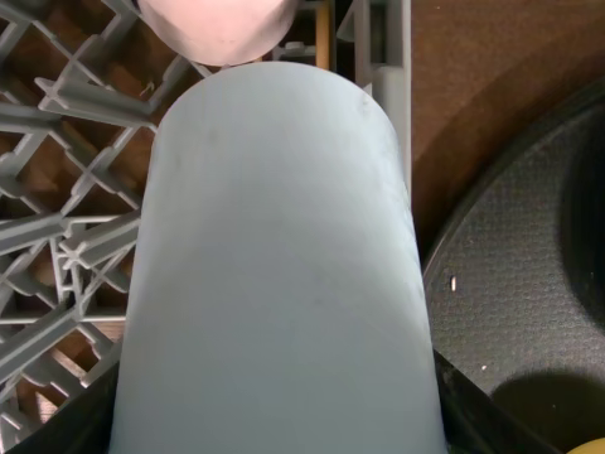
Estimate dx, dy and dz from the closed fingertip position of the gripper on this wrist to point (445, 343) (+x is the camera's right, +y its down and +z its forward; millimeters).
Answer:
(88, 33, 144)

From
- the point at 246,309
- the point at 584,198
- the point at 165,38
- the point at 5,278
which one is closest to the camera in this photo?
the point at 246,309

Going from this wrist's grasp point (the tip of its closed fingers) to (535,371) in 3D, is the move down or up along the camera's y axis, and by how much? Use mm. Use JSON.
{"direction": "down", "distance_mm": 50}

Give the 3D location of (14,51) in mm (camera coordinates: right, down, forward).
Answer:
(-150, -92, 205)

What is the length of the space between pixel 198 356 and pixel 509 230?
0.691 feet

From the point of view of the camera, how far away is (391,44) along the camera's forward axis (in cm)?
12.1

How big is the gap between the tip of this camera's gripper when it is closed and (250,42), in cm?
13.5

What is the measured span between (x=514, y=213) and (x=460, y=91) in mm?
72

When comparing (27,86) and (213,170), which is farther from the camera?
(27,86)

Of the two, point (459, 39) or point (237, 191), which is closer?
point (237, 191)

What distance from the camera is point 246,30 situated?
159 millimetres

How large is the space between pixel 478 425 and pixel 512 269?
177 millimetres

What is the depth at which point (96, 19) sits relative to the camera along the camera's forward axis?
0.205 meters

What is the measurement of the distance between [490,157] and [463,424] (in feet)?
0.584

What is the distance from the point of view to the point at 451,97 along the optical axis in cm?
21.9

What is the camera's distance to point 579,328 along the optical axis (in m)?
0.239

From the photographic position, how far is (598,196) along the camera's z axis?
0.226 m

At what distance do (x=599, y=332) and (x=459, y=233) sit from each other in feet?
0.334

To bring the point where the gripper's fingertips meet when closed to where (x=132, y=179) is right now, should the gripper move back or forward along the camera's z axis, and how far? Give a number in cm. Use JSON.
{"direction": "forward", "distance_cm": 12.6}

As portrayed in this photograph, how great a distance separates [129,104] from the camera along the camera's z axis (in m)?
0.180

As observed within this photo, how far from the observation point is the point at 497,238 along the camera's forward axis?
229mm

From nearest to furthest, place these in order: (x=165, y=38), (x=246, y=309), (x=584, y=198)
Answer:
(x=246, y=309) → (x=165, y=38) → (x=584, y=198)

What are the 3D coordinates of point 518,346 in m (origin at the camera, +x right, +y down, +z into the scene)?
(0.124, 0.069, 0.240)

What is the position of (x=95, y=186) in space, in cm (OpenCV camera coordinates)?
(-11.2, -2.2, 21.4)

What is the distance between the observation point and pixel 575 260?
232 millimetres
